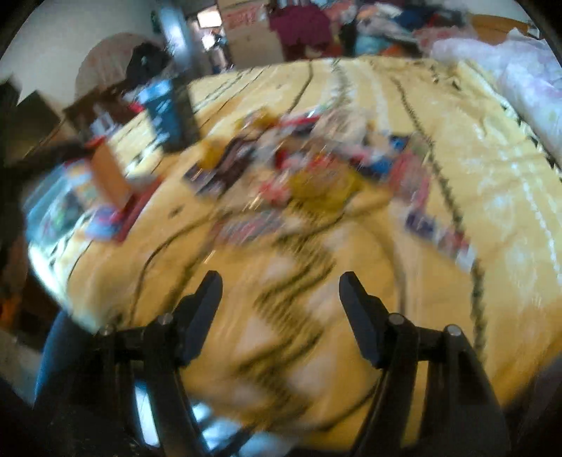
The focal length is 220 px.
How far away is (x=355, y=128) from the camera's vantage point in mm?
266

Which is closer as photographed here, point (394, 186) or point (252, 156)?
point (394, 186)

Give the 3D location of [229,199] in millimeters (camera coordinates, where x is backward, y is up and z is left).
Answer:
(-301, 34, 67)

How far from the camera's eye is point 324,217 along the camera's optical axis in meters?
0.247

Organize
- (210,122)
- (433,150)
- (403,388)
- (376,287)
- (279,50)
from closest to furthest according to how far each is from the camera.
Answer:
1. (403,388)
2. (376,287)
3. (433,150)
4. (210,122)
5. (279,50)

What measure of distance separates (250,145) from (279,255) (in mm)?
179

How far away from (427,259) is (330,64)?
3.568 ft

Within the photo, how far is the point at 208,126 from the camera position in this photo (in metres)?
0.519

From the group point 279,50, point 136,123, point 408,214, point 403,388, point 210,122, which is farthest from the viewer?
point 279,50

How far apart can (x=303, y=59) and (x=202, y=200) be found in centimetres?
155.5

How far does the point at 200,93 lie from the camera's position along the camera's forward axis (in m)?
0.843

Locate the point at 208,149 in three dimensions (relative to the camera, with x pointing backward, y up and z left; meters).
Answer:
(-0.363, 0.135, 0.124)

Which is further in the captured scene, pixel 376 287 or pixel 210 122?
pixel 210 122

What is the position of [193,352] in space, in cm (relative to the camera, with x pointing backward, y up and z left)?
(-6.5, -4.8, 3.1)

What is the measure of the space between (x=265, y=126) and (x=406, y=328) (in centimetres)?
42.4

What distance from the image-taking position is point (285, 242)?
0.234m

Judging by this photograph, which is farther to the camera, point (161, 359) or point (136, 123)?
point (136, 123)

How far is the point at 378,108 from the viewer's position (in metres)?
0.431

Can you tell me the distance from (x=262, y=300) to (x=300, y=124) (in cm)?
30.9

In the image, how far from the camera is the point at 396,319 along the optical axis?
0.072 meters

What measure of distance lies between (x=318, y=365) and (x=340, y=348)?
0.023 metres

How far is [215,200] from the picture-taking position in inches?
12.13

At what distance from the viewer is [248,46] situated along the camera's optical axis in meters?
1.250
